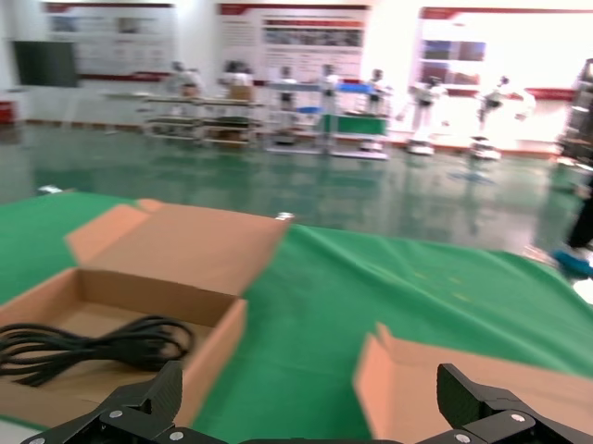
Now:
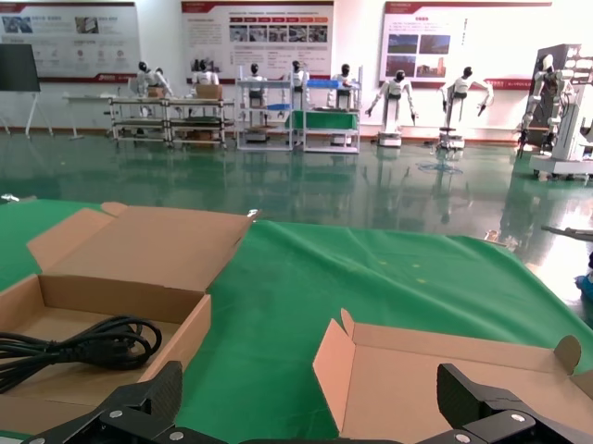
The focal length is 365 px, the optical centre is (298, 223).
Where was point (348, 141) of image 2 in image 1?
[377, 146]
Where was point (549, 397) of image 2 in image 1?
out of view
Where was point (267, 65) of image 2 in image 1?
[298, 68]
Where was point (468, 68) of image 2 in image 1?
[504, 77]
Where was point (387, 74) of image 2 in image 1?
[420, 80]
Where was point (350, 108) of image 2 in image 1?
[380, 114]
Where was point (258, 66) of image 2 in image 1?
[289, 68]
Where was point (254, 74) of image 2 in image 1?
[285, 76]
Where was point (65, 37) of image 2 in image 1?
[106, 36]
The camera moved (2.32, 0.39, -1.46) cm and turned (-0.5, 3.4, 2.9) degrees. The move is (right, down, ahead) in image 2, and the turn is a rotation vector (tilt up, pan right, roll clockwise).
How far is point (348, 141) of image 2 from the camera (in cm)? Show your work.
In image 1: (377, 146)
Lens distortion: small
With the camera's turn undone = (377, 146) rotated by (0.5, -3.4, -2.9) degrees = (351, 140)
Disparity in x = 351 - 348 = 3 px, too small to triangulate
Depth by eye ≈ 442.6 cm
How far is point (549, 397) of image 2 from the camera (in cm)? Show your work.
In image 1: out of view, so can't triangulate
Depth by eye ≈ 38.5 cm
